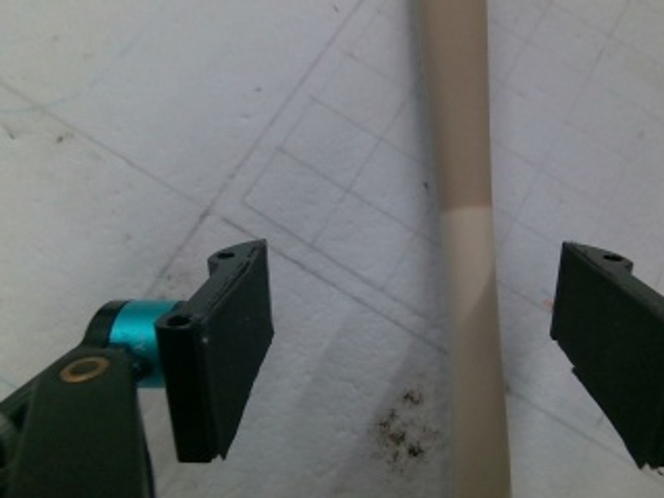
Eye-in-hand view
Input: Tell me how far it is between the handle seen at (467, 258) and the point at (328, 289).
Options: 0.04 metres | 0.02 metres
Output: 0.04 metres
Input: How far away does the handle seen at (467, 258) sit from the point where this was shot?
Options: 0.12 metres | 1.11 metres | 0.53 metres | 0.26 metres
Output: 0.12 metres
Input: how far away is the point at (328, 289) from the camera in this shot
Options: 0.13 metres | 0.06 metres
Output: 0.13 metres
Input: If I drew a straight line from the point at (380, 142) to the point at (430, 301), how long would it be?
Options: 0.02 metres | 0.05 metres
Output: 0.05 metres
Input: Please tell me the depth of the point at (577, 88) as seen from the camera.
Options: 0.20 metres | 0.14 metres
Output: 0.14 metres
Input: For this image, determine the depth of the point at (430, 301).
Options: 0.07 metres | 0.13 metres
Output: 0.13 metres
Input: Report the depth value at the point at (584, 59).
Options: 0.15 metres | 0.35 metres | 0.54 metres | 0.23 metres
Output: 0.15 metres
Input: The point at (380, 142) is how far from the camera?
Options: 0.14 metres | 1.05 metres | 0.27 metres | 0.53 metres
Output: 0.14 metres
